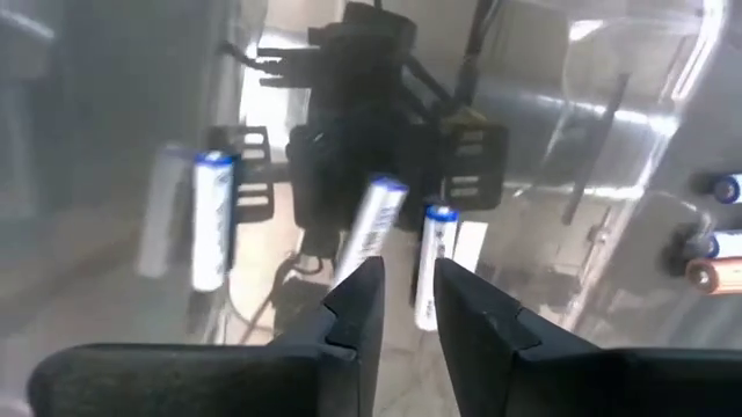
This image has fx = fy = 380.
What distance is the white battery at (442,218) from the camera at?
Approximately 127 mm.
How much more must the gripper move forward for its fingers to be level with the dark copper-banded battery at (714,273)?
Approximately 26 mm.
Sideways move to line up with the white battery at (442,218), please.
Right: 13 mm.
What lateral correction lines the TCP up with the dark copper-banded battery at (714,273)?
Right: 117 mm.
